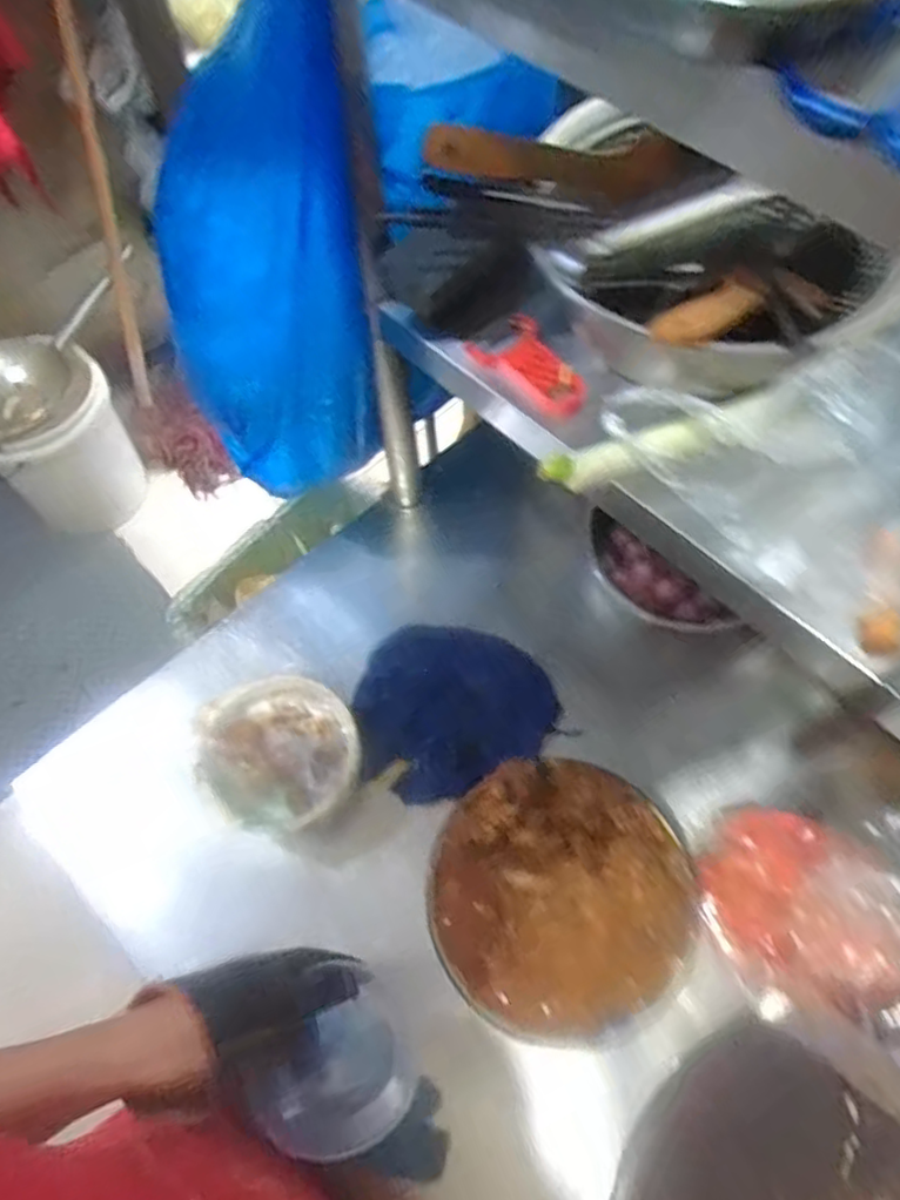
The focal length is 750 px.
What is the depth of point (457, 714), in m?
0.750
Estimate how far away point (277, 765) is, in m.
0.705
